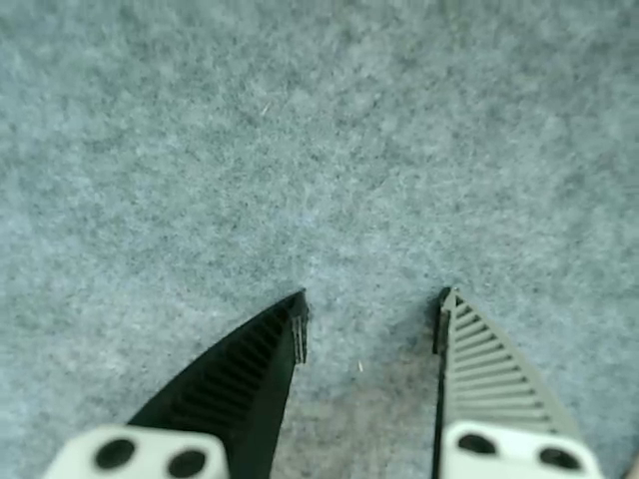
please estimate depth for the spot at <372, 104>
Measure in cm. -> 12.1 centimeters
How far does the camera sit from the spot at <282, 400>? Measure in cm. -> 11.4 centimeters
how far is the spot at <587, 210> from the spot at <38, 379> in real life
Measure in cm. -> 16.9 centimeters
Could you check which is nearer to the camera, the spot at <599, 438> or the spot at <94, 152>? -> the spot at <94, 152>
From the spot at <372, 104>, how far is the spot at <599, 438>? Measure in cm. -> 12.9 centimeters
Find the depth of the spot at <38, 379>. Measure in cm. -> 13.6 centimeters
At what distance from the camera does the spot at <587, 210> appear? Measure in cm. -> 12.9 centimeters
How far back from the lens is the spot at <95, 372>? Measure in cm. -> 13.6 centimeters
